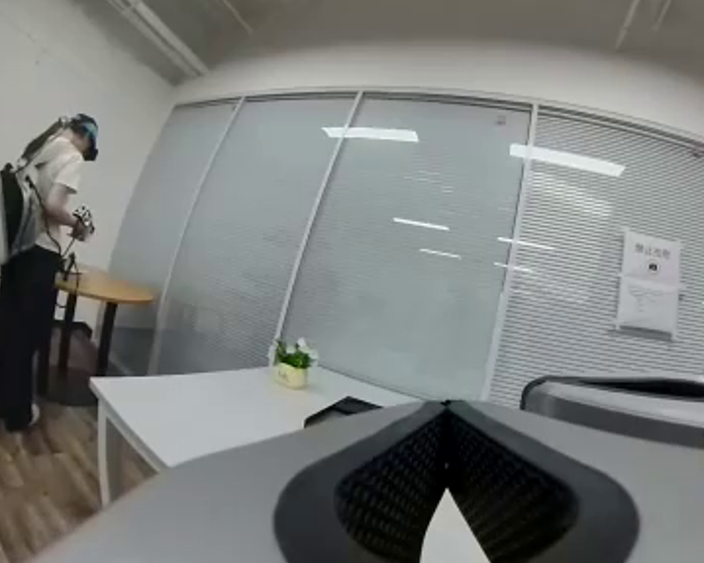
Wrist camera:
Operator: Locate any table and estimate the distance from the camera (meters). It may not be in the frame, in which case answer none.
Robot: (199,409), 0.78 m
